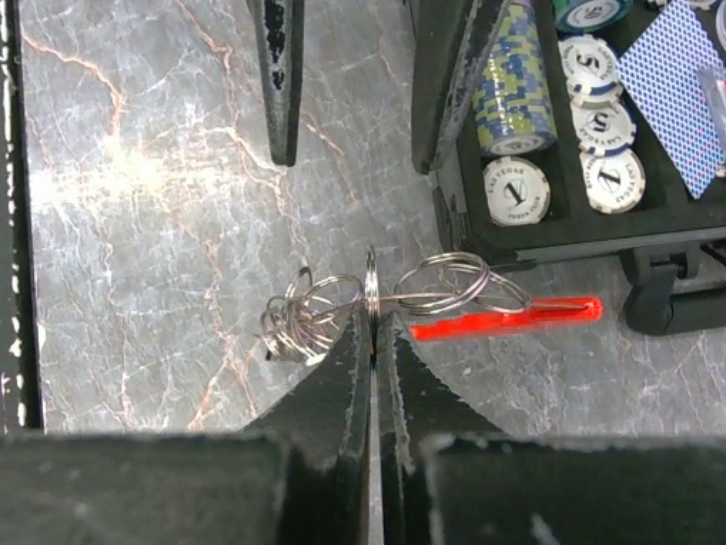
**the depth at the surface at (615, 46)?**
Relative to the camera, the surface at (615, 46) sits at a depth of 32.7cm.

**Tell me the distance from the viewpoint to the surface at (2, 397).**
The depth of the surface at (2, 397) is 32.0cm.

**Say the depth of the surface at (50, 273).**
Looking through the camera, the surface at (50, 273) is about 32.9cm away.

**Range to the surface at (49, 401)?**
From the lens, the surface at (49, 401) is about 32.3cm away.

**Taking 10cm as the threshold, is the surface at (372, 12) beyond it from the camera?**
yes

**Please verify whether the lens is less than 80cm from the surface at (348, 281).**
yes

